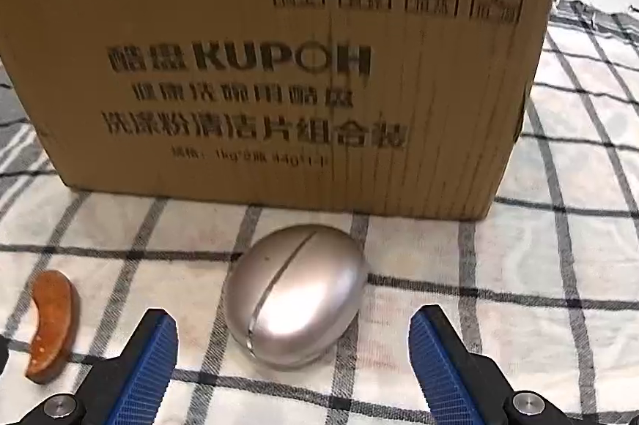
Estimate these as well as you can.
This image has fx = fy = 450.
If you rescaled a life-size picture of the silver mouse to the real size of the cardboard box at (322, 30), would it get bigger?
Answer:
yes
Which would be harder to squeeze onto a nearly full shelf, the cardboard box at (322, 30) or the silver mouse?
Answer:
the cardboard box
